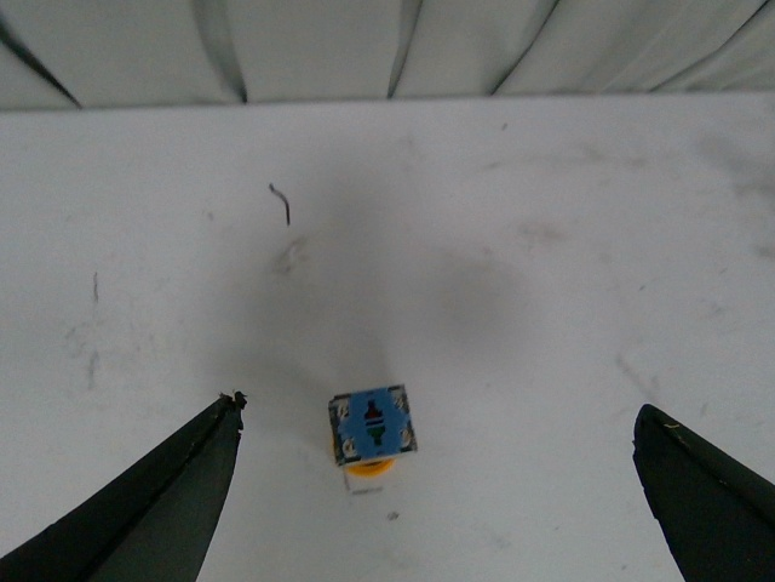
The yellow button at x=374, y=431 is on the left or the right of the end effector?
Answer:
Left
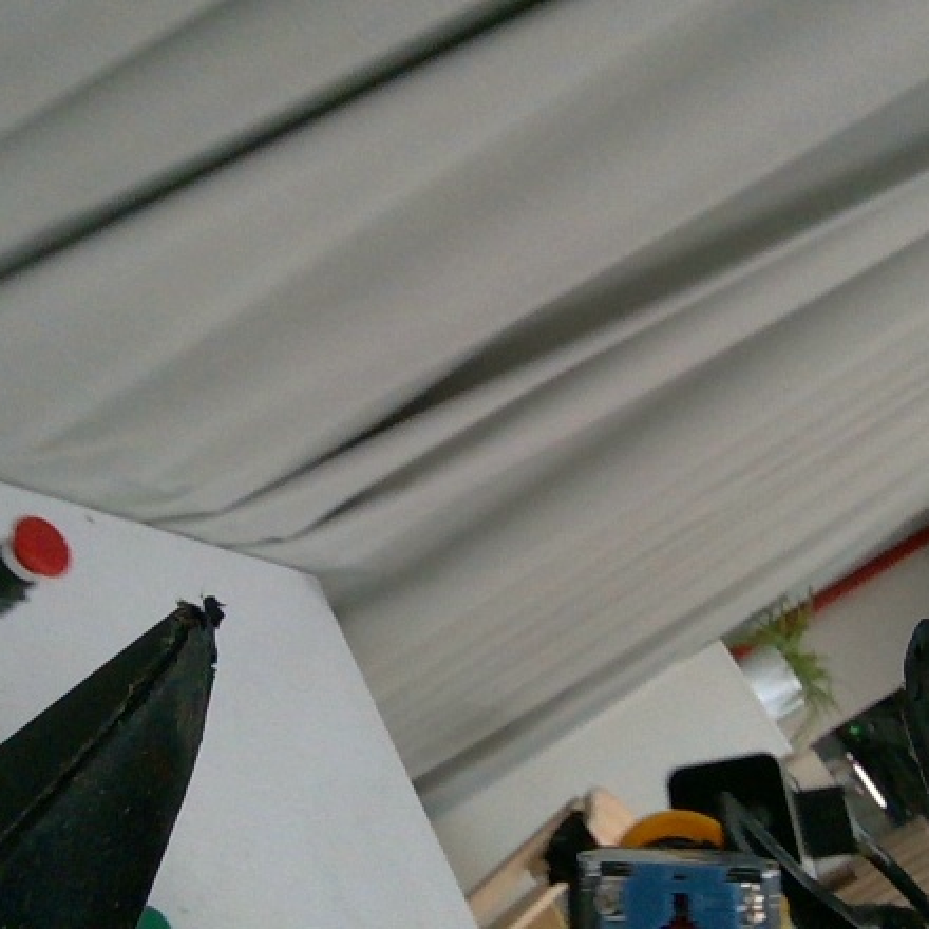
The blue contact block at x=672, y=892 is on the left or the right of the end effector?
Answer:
Right
